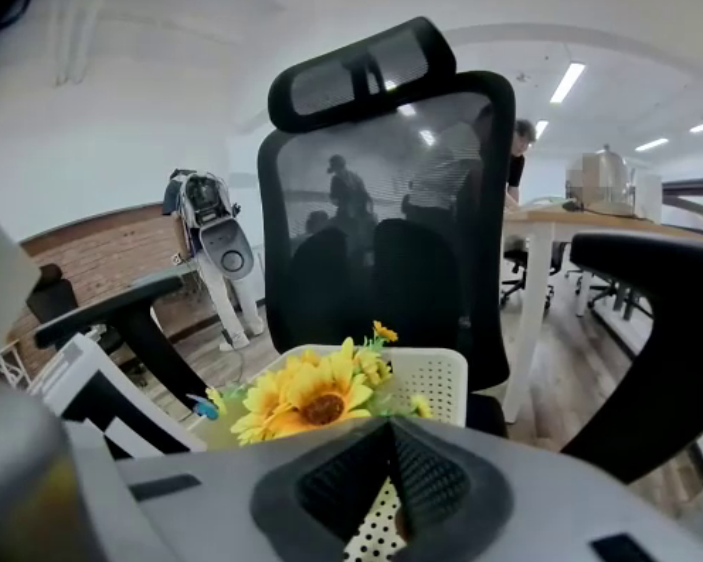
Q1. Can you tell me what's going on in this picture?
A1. A mesh-backed chair with armrests fills the middle of the view, with yellow artificial-looking flowers and a pale perforated basket in front of it. Behind it are a white and grey machine that looks like a robot, a brick-patterned wall section, and a person leaning over a table. Part of the gripper holding the camera shows along the bottom.

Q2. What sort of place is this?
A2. An indoor office or lab-like workspace.

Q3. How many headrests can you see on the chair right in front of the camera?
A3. There is one headrest at the top of the chair.

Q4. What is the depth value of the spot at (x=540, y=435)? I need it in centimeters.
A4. 45 centimetres

